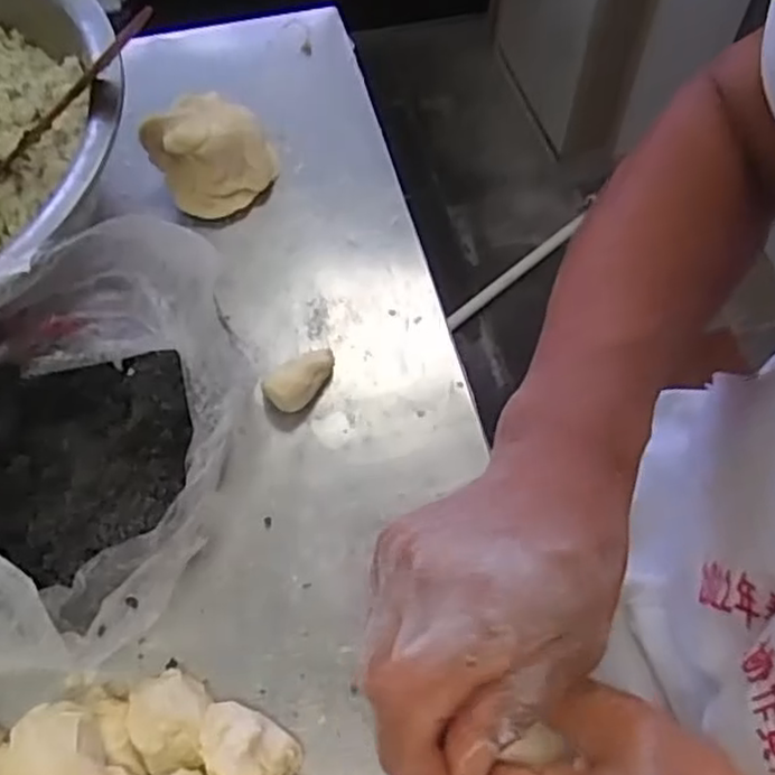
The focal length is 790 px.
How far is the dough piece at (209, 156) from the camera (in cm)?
58.4
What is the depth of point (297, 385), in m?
0.492
